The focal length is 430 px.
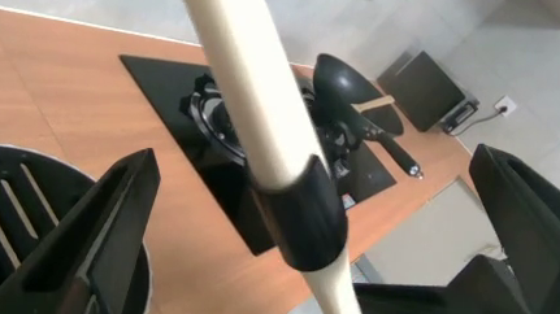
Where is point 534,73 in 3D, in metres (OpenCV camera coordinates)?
(1.015, -0.334, 1.682)

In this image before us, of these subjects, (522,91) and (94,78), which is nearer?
(94,78)

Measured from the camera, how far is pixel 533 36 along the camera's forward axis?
1.68m

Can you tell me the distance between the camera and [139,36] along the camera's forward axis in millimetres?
840

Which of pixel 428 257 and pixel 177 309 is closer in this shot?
pixel 177 309

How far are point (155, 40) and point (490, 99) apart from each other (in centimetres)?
144.3

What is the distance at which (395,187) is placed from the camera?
3.870ft

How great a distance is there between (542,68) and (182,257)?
169.0 cm

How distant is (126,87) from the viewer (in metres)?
0.70

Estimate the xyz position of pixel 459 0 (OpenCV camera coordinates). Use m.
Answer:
(0.641, -0.559, 1.530)

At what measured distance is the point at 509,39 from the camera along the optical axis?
1723mm

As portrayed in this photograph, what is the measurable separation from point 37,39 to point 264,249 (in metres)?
0.46

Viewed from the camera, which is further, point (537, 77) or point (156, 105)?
point (537, 77)

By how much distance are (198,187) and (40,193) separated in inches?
16.63

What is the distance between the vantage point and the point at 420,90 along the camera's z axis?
165.8 cm

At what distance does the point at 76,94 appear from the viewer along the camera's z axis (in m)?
0.61

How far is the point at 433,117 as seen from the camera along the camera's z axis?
164.5cm

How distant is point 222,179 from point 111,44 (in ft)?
1.03

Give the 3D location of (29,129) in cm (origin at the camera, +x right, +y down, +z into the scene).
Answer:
(-30.0, -3.3, 51.0)

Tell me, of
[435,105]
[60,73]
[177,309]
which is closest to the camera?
[177,309]

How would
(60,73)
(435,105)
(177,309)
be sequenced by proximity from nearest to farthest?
(177,309)
(60,73)
(435,105)

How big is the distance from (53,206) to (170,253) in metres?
0.31

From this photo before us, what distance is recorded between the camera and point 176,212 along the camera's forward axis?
58.3 centimetres
